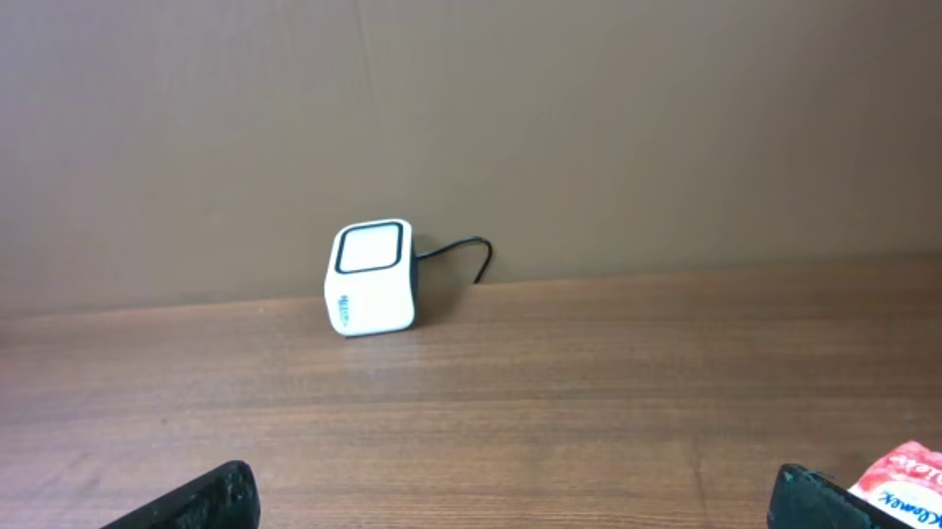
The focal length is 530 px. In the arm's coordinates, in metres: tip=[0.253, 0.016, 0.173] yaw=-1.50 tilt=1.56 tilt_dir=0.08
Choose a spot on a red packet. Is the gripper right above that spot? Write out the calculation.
Red packet: at (926, 495)
Where the gripper would land: below the picture
Gap right in the picture ≈ 0.187 m
Gap up in the picture ≈ 0.125 m
Picture right, in the arm's axes = (cos(yaw), sin(yaw)) = (cos(-1.50), sin(-1.50)) = (0.071, -0.997)
Picture up, in the arm's axes = (-sin(yaw), cos(yaw)) = (0.997, 0.071)
Move = gap right × picture right + gap up × picture up = 0.187 × (0.071, -0.997) + 0.125 × (0.997, 0.071) = (0.138, -0.178) m
New position = tip + move = (0.253, 0.016) + (0.138, -0.178) = (0.391, -0.162) m
Length of the move = √(0.138² + (-0.178)²) = 0.225 m
Lined up (within 0.02 m)? 0.225 ≥ 0.02, so no
